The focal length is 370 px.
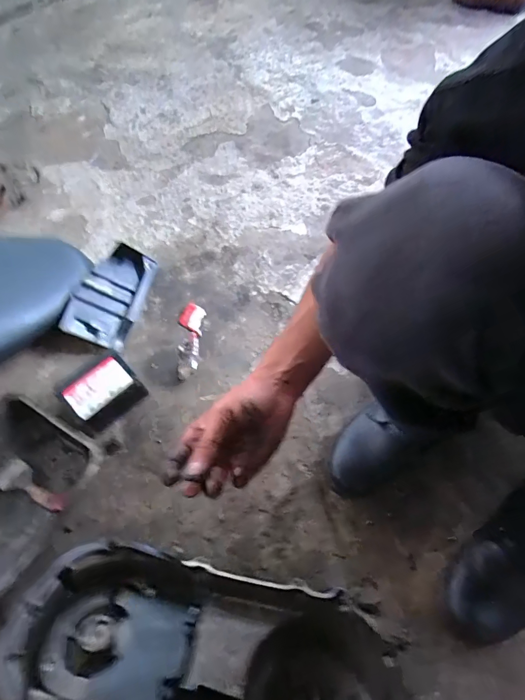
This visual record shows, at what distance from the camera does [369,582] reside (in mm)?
485

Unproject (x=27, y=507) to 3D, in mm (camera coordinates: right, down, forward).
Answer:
(-340, 228, 537)

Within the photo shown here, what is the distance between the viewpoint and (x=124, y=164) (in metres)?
0.928

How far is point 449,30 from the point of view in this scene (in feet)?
3.819

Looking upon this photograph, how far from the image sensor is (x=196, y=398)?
626 millimetres

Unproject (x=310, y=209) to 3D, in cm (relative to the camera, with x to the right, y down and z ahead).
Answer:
(10.9, -31.8, 83.7)

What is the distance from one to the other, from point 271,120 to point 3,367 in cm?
88.9

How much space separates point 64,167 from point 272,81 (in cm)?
64.4

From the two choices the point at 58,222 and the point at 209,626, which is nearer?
the point at 209,626

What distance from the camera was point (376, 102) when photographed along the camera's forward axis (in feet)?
3.338

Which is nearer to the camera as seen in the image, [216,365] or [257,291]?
[216,365]

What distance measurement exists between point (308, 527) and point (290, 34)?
1.513 metres

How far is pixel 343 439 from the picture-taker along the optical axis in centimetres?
54.3

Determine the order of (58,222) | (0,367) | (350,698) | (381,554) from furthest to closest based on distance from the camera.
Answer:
(58,222)
(0,367)
(381,554)
(350,698)

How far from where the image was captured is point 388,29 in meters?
1.265

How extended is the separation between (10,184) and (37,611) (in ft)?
3.103

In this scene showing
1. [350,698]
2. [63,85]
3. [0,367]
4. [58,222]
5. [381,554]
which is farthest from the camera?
[63,85]

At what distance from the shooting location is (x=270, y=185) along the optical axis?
879 mm

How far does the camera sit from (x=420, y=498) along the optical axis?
53.5 centimetres

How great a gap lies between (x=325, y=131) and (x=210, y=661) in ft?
3.560

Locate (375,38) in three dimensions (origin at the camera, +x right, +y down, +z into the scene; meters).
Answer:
(0.383, -1.051, 1.252)

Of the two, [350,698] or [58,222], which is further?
[58,222]

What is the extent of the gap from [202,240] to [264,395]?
540 millimetres
